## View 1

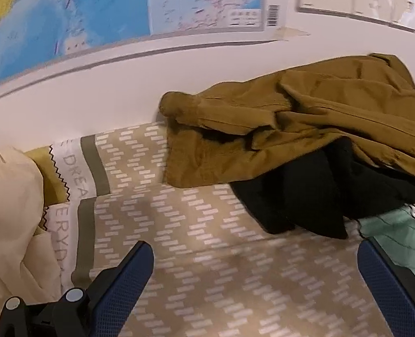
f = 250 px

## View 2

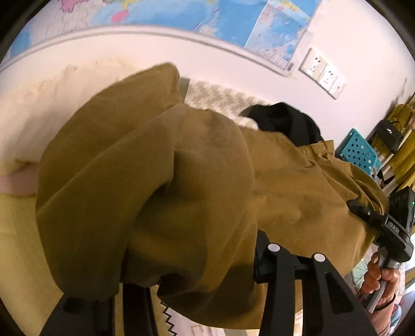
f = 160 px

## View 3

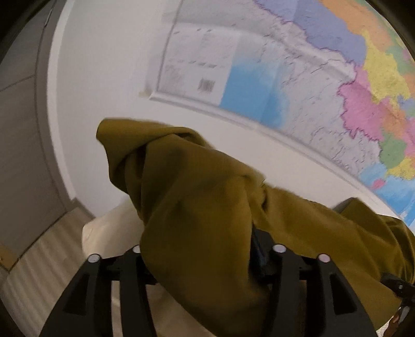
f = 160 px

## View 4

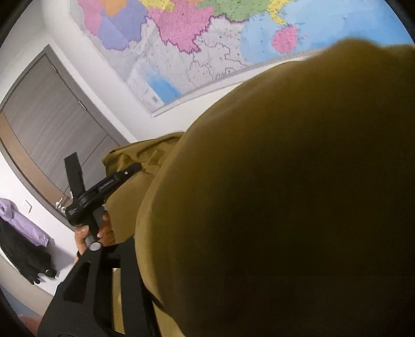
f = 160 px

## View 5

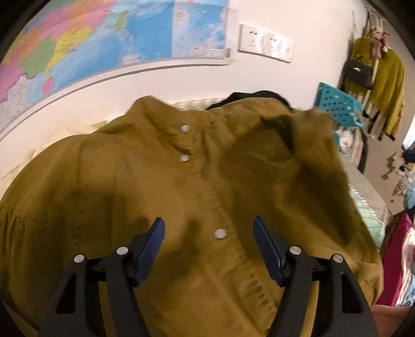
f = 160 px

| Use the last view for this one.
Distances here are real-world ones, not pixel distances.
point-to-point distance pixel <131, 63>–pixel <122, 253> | 336 mm. |
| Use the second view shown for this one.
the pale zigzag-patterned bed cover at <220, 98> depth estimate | 350 mm. |
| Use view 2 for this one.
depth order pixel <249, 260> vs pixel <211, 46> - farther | Pixel <211, 46>. |
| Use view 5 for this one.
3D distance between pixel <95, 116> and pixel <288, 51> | 607 mm. |
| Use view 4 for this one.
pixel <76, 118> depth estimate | 972 mm. |
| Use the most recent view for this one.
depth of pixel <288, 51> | 360 mm. |
